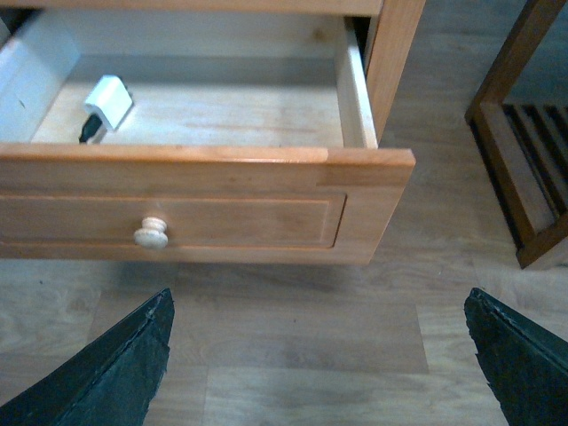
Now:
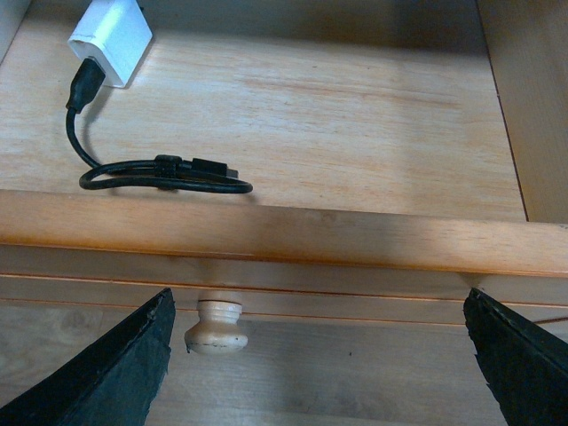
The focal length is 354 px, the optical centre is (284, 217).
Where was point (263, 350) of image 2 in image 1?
[225, 320]
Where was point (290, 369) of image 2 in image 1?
[246, 334]
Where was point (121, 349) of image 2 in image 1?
on the gripper
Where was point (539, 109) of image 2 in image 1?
[345, 104]
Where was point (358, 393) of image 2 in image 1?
[300, 350]
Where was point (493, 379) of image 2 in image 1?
on the gripper
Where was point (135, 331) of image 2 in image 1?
on the gripper
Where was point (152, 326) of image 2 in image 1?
on the gripper
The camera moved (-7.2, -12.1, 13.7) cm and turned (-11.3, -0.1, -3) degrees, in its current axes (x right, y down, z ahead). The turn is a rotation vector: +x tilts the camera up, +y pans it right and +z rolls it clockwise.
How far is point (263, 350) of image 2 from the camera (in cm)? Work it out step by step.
Same point in image 1: (225, 320)
Lens distortion: small
Corrected for the turn = (225, 320) rotated by (11.3, 0.1, 3) degrees = (224, 244)
Shift in y = 244 - 350 = -106 px
Pixels from centre = 244 - 217 = 27 px
Depth = (focal length × move down - pixels from centre × move ahead) / shift = (354 × (-12.1) - 27 × 13.7) / (-106) = (-4283.4 - 369.9) / (-106) = -4653.3 / (-106) = 43.9 cm
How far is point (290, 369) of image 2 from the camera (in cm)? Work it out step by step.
Same point in image 1: (246, 334)
Lens distortion: small
Corrected for the turn = (246, 334) rotated by (11.3, 0.1, 3) degrees = (244, 258)
Shift in y = 258 - 369 = -111 px
Pixels from centre = 258 - 217 = 41 px
Depth = (focal length × move down - pixels from centre × move ahead) / shift = (354 × (-12.1) - 41 × 13.7) / (-111) = (-4283.4 - 561.7) / (-111) = -4845.1 / (-111) = 43.6 cm
